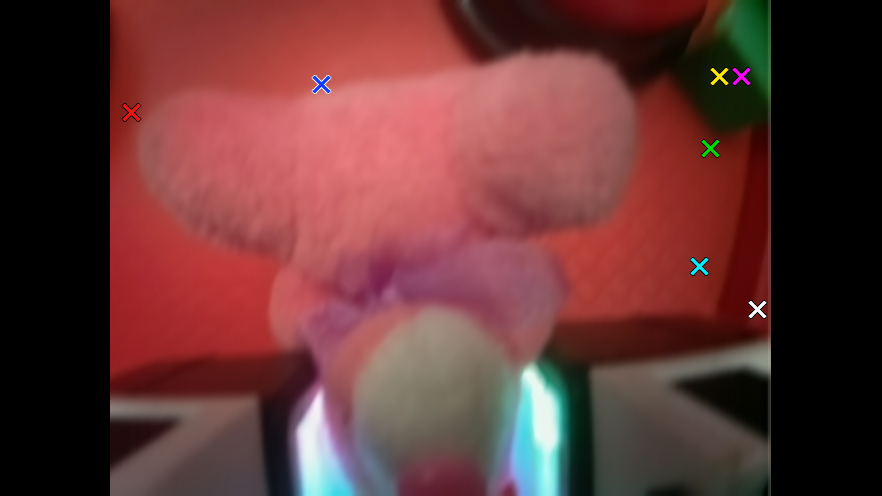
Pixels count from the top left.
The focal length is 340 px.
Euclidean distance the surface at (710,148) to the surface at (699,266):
4.4 cm
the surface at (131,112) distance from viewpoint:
10.9 cm
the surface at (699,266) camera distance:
11.8 cm
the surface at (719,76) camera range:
10.0 cm
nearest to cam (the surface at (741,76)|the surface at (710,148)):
the surface at (741,76)
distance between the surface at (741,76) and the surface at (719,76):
0.7 cm
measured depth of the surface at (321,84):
11.2 cm
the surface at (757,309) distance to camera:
10.8 cm
